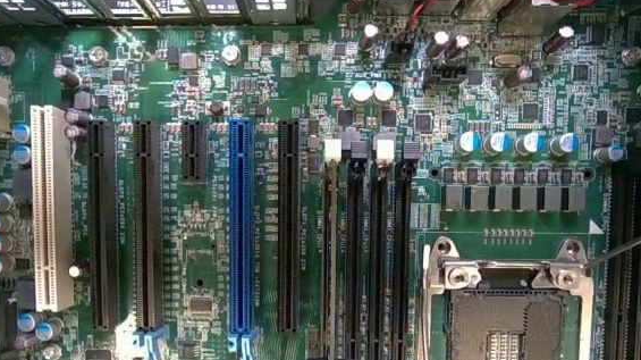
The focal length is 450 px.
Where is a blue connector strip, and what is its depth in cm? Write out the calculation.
Pixel: (238, 229)
Edge pixels: (241, 119), (242, 335)
Span in the image = sqrt((242 - 241)**2 + (335 - 119)**2) = 216 px
Physical span ~ 8.9 cm
Depth = focal length * physical span / span in the image = 450 * 8.9 / 216 = 18.5 cm
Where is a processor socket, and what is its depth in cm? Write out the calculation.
Pixel: (504, 349)
Edge pixels: (420, 327), (591, 331)
Span in the image = sqrt((591 - 420)**2 + (331 - 327)**2) = 171 px
Physical span ~ 7.7 cm
Depth = focal length * physical span / span in the image = 450 * 7.7 / 171 = 20.3 cm
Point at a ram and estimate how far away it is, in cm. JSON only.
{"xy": [329, 251], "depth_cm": 19.3}
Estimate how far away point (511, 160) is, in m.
0.191
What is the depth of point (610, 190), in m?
0.191
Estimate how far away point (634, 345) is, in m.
0.194
